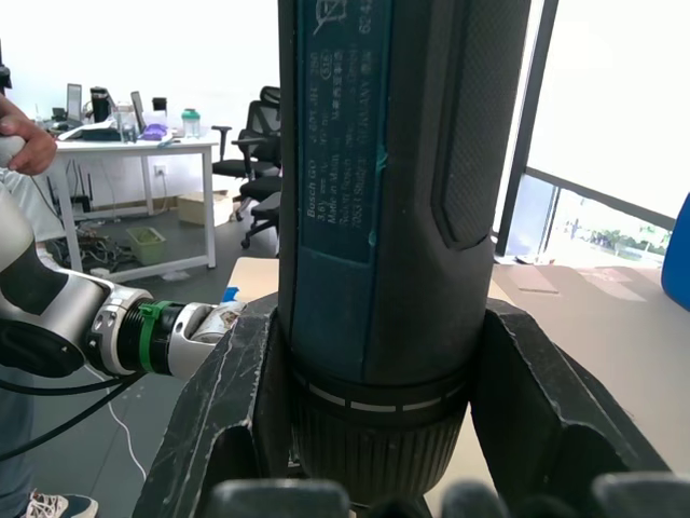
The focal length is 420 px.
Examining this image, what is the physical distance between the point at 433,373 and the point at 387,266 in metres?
0.022

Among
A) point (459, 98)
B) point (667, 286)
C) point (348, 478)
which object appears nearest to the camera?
point (459, 98)

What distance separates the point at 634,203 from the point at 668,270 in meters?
0.462

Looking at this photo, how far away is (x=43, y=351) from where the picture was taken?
0.312 meters

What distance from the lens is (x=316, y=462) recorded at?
0.278 ft

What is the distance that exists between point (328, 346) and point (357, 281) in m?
0.014

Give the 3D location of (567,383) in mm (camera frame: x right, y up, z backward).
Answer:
(32, -19, -62)

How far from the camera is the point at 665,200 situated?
94.4 centimetres

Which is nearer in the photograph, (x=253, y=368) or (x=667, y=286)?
(x=253, y=368)

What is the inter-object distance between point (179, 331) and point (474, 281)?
0.276 meters

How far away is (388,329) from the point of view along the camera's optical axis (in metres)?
0.066

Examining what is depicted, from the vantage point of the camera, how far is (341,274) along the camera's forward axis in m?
0.065

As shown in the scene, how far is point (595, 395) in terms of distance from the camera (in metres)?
0.060

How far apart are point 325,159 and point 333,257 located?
15mm

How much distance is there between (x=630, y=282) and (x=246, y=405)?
773 mm

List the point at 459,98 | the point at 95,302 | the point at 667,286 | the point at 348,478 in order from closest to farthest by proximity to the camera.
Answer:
the point at 459,98
the point at 348,478
the point at 95,302
the point at 667,286

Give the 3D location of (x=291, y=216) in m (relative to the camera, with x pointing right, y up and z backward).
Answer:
(-0.009, 0.006, -0.067)

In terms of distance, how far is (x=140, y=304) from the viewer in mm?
328

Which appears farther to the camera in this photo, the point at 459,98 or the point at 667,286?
the point at 667,286

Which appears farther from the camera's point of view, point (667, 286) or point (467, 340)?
point (667, 286)

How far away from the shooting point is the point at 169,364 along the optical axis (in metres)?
0.303

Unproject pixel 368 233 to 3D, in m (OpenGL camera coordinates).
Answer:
(0.003, 0.003, -0.061)

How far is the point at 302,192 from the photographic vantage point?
65 mm
